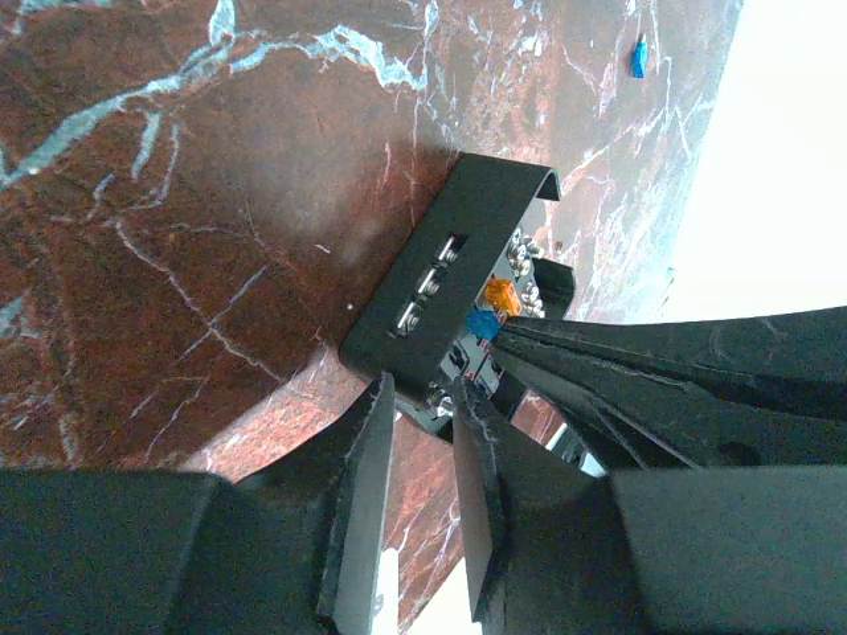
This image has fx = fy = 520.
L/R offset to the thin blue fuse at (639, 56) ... 12.7cm to the right
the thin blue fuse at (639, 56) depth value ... 28.7cm
